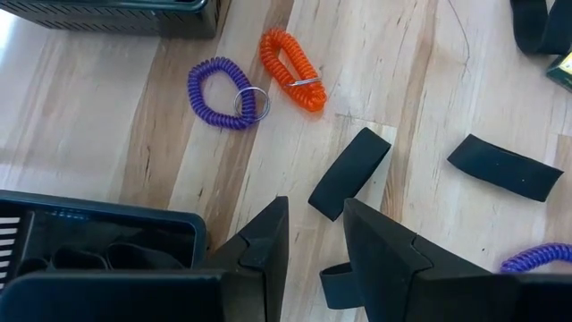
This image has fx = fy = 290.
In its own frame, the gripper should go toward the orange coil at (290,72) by one centimetre to the left and five centimetres up.
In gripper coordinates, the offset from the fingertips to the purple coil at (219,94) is six centimetres to the left, three centimetres up and ten centimetres forward.
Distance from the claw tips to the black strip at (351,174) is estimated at seven centimetres.
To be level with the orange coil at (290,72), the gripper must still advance eleven centimetres.
